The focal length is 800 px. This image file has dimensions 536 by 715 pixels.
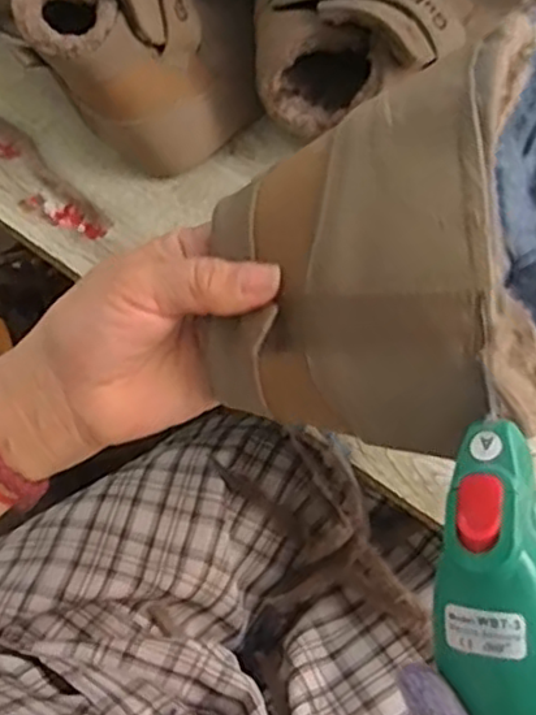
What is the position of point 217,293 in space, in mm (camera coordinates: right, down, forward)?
(-20, -24, 305)

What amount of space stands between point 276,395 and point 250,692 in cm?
25.1

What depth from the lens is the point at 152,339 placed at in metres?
0.32

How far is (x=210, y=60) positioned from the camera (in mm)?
592

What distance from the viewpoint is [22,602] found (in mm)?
449

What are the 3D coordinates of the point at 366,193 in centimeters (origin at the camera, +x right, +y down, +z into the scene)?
(3.3, -5.8, 29.5)

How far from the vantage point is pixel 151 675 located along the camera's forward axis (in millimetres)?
468

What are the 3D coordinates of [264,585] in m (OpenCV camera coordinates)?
(-0.005, 0.164, 0.566)

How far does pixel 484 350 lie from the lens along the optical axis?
280mm

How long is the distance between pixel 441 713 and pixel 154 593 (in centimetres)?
25.6

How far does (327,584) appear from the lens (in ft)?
1.78

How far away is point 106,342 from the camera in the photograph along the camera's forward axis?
12.09 inches

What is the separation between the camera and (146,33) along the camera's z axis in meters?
0.53

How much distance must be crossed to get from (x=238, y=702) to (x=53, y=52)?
41.8cm

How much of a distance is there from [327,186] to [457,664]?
0.18 m

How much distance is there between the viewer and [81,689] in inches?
16.06
